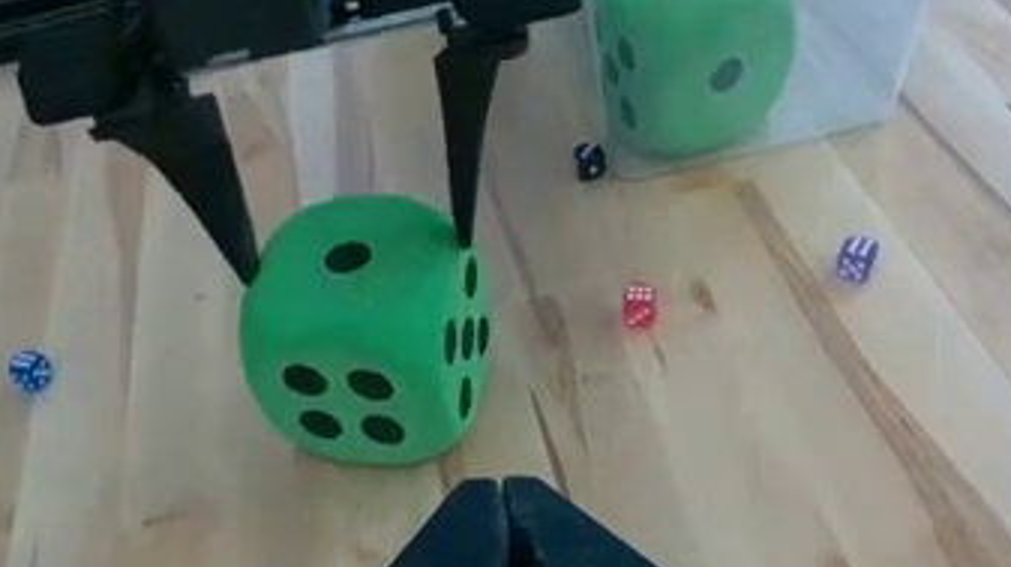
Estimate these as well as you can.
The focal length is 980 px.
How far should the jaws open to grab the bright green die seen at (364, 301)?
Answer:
9.5 cm
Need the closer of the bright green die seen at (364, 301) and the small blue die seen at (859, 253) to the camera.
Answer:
the bright green die
